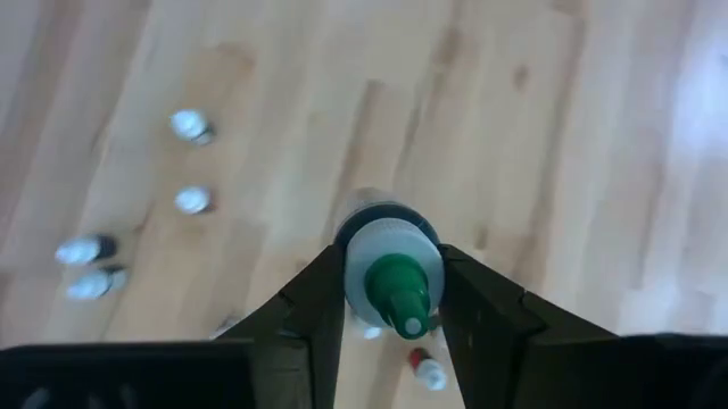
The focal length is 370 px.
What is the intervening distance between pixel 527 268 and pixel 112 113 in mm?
352

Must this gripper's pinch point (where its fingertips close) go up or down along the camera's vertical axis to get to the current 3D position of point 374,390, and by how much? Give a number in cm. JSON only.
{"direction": "down", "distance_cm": 12.8}

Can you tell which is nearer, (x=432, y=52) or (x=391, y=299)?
(x=391, y=299)

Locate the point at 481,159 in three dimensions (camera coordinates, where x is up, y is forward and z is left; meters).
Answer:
(0.037, 0.309, -0.101)

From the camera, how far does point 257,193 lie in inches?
11.31

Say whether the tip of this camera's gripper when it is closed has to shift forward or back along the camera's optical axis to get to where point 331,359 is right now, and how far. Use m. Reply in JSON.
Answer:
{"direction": "back", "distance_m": 0.030}

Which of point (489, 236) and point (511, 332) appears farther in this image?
point (489, 236)

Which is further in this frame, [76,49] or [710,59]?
[710,59]

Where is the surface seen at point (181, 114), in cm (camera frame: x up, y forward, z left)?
(5.9, 24.5, 12.0)

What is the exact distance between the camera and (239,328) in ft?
0.20

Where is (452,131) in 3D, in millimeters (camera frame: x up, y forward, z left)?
(60, 308, -76)

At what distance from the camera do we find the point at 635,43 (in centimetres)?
33.3

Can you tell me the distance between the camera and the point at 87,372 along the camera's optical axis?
1.37 inches

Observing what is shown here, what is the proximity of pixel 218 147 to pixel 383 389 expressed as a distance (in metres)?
0.23

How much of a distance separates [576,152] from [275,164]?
0.26 m

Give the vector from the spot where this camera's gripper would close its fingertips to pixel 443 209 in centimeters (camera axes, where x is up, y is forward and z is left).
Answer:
(1.3, 19.4, -5.6)

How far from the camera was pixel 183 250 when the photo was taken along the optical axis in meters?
0.28

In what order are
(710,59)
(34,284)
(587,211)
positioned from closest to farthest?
1. (34,284)
2. (587,211)
3. (710,59)

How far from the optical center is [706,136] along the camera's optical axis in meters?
0.34

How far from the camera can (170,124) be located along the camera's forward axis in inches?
11.13

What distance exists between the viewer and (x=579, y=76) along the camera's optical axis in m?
0.32

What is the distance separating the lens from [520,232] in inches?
12.18

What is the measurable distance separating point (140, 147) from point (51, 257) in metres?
0.10

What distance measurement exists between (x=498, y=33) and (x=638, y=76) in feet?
0.45

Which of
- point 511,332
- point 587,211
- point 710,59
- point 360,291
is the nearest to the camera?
point 511,332

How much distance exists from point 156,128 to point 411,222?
0.25m

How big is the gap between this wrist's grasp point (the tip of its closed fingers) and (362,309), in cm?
2.1
